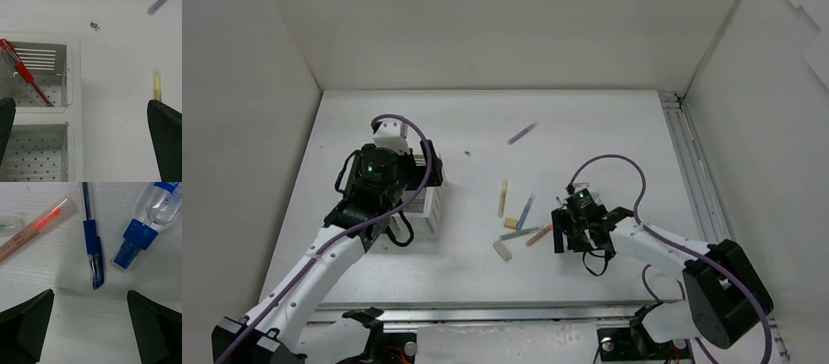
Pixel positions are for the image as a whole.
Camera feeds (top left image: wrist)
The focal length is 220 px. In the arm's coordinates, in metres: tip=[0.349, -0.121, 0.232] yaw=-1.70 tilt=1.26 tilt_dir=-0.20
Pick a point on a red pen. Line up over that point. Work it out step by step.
Red pen: pixel (23, 73)
Where the gripper would land: (64, 123)
Gap right in the picture ≈ -0.050 m
Gap up in the picture ≈ 0.061 m
Picture right, in the arm's axes = (cos(yaw), sin(yaw)) = (cos(-1.70), sin(-1.70)) = (-0.129, -0.992)
Picture up, in the arm's axes = (-sin(yaw), cos(yaw)) = (0.992, -0.129)
Move = gap right × picture right + gap up × picture up = -0.050 × (-0.129, -0.992) + 0.061 × (0.992, -0.129) = (0.067, 0.042) m
Goal = tip + move = (0.349, -0.121) + (0.067, 0.042) = (0.416, -0.079) m
Distance to move = √(0.067² + 0.042²) = 0.079 m
Already lined up (within 0.02 m)? 0.079 ≥ 0.02, so no
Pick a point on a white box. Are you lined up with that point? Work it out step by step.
White box: pixel (74, 74)
Where the gripper would land: (64, 123)
Gap right in the picture ≈ 0.008 m
Gap up in the picture ≈ 0.053 m
Picture right, in the arm's axes = (cos(yaw), sin(yaw)) = (cos(-1.70), sin(-1.70)) = (-0.129, -0.992)
Picture up, in the arm's axes = (-sin(yaw), cos(yaw)) = (0.992, -0.129)
Move = gap right × picture right + gap up × picture up = 0.008 × (-0.129, -0.992) + 0.053 × (0.992, -0.129) = (0.052, -0.015) m
Goal = tip + move = (0.349, -0.121) + (0.052, -0.015) = (0.401, -0.136) m
Distance to move = √(0.052² + (-0.015)²) = 0.054 m
Lined up (within 0.02 m)? 0.054 ≥ 0.02, so no
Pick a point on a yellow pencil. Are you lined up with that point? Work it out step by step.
Yellow pencil: pixel (157, 87)
Where the gripper would land: (64, 123)
Gap right in the picture ≈ 0.183 m
Gap up in the picture ≈ 0.093 m
Picture right, in the arm's axes = (cos(yaw), sin(yaw)) = (cos(-1.70), sin(-1.70)) = (-0.129, -0.992)
Picture up, in the arm's axes = (-sin(yaw), cos(yaw)) = (0.992, -0.129)
Move = gap right × picture right + gap up × picture up = 0.183 × (-0.129, -0.992) + 0.093 × (0.992, -0.129) = (0.069, -0.194) m
Goal = tip + move = (0.349, -0.121) + (0.069, -0.194) = (0.418, -0.315) m
Distance to move = √(0.069² + (-0.194)²) = 0.206 m
Lined up (within 0.02 m)? 0.206 ≥ 0.02, so no
